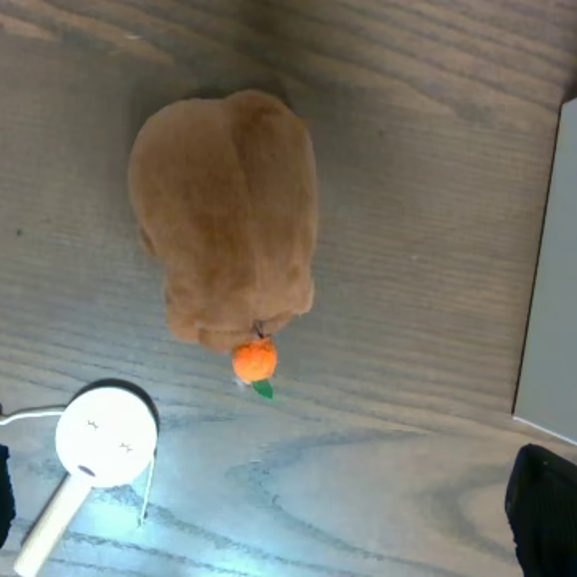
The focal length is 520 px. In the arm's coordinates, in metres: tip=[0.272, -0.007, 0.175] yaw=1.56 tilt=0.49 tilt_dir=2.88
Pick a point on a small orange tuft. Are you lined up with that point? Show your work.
Small orange tuft: pixel (254, 353)
Going straight down, the gripper lands at: (204, 356)
Offset right in the image ≈ 0.020 m
Offset up in the image ≈ 0.007 m
Image right, in the arm's axes = (cos(yaw), sin(yaw)) = (cos(1.56), sin(1.56)) = (0.011, 1.000)
Image up, in the arm's axes = (-sin(yaw), cos(yaw)) = (-1.000, 0.011)
Move = offset right × image right + offset up × image up = 0.020 × (0.011, 1.000) + 0.007 × (-1.000, 0.011) = (-0.007, 0.020) m
Goal = tip + move = (0.272, -0.007) + (-0.007, 0.020) = (0.265, 0.013) m
Distance to move = √((-0.007)² + 0.020²) = 0.021 m
Lined up (within 0.02 m)? 0.021 ≥ 0.02, so no
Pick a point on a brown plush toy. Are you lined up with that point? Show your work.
Brown plush toy: pixel (221, 170)
Going straight down, the gripper lands at: (204, 356)
Offset right in the image ≈ 0.002 m
Offset up in the image ≈ 0.080 m
Image right, in the arm's axes = (cos(yaw), sin(yaw)) = (cos(1.56), sin(1.56)) = (0.011, 1.000)
Image up, in the arm's axes = (-sin(yaw), cos(yaw)) = (-1.000, 0.011)
Move = offset right × image right + offset up × image up = 0.002 × (0.011, 1.000) + 0.080 × (-1.000, 0.011) = (-0.080, 0.003) m
Goal = tip + move = (0.272, -0.007) + (-0.080, 0.003) = (0.192, -0.004) m
Distance to move = √((-0.080)² + 0.003²) = 0.080 m
Lined up (within 0.02 m)? 0.080 ≥ 0.02, so no
